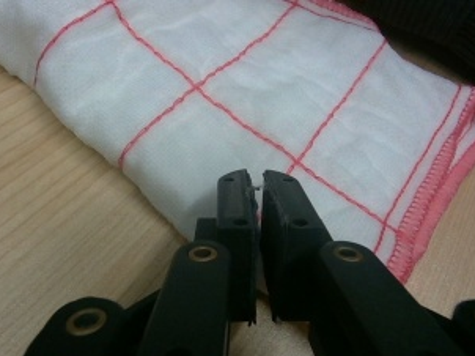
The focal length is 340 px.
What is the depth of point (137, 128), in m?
0.122
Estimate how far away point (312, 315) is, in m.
0.074
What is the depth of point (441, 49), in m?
0.187
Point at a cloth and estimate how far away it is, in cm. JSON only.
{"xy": [205, 89], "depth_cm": 13.8}
